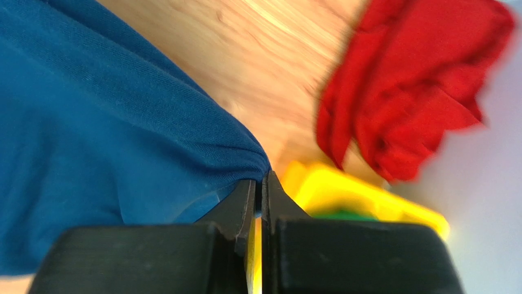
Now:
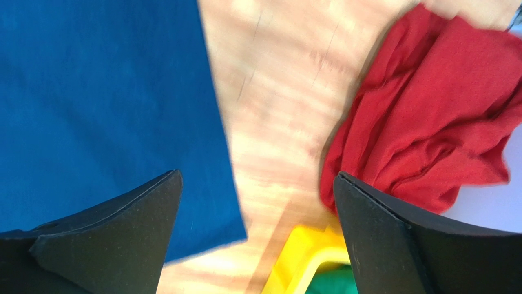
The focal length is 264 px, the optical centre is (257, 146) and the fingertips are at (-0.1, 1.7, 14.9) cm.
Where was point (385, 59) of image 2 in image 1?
[378, 8]
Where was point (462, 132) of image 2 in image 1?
[443, 74]
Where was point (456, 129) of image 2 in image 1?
[437, 72]
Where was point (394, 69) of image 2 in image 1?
[384, 16]
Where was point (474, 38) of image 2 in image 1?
out of view
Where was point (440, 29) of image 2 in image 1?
out of view
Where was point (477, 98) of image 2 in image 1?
[455, 44]
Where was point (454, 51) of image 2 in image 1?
out of view
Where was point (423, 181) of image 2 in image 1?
[408, 125]
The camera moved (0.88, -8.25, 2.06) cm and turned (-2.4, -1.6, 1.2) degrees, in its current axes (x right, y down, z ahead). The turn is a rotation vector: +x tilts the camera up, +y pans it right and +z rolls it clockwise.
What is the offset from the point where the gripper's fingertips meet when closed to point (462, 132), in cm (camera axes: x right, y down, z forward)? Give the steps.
Match in image 1: (443, 74)
Lens distortion: small
Corrected for the turn = (443, 74) rotated by (2.4, 1.6, -1.2) degrees = (455, 56)
Shift in y = 56 - 132 = -76 px
Pixels from centre = 56 - 146 = -90 px
Depth = (focal length × move down - pixels from centre × move ahead) / shift = (264 × (-8.25) - (-90) × 2.06) / (-76) = (-2178 - (-185.4)) / (-76) = -1992.6 / (-76) = 26.2 cm
Right of the camera ≈ 20.6 cm
Down from the camera ≈ -1.4 cm
From the fingertips = (right, down, depth) - fingertips = (20.6, -1.4, 26.2) - (-0.1, 1.7, 14.9) = (20.7, -3.1, 11.3) cm
Is that point where the fingertips would close? no
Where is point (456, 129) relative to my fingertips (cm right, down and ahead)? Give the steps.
Match in image 1: (437, 72)
Lens distortion: small
Corrected for the turn = (437, 72) rotated by (2.4, 1.6, -1.2) degrees = (449, 54)
Shift in y = 54 - 129 = -75 px
Pixels from centre = 54 - 146 = -92 px
Depth = (focal length × move down - pixels from centre × move ahead) / shift = (264 × (-8.25) - (-92) × 2.06) / (-75) = (-2178 - (-189.52)) / (-75) = -1988.48 / (-75) = 26.5 cm
Right of the camera ≈ 20.2 cm
Down from the camera ≈ -1.7 cm
From the fingertips = (right, down, depth) - fingertips = (20.2, -1.7, 26.5) - (-0.1, 1.7, 14.9) = (20.3, -3.4, 11.6) cm
Is that point where the fingertips would close? no
